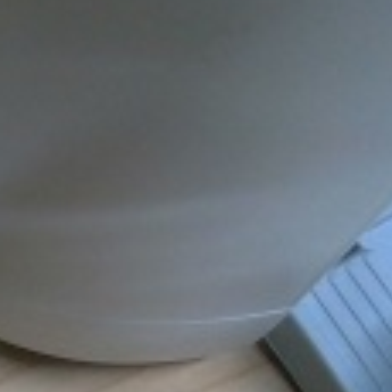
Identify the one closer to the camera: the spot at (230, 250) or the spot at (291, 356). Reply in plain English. The spot at (230, 250), it seems.
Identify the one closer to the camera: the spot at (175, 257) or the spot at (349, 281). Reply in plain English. The spot at (175, 257), it seems.
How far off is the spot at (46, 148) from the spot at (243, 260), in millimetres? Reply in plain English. Roughly 27 millimeters.
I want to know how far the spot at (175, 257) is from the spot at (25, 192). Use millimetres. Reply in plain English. Best guess: 18 millimeters.
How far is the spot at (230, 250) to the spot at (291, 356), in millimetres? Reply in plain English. Approximately 38 millimeters.
